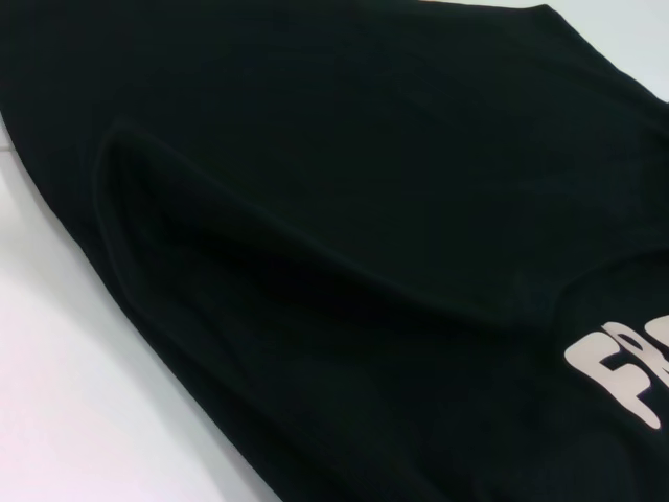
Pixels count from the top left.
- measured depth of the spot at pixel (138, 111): 34 cm
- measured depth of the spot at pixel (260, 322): 27 cm
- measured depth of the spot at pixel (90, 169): 30 cm
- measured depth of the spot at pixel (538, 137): 45 cm
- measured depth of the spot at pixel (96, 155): 30 cm
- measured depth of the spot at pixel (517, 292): 32 cm
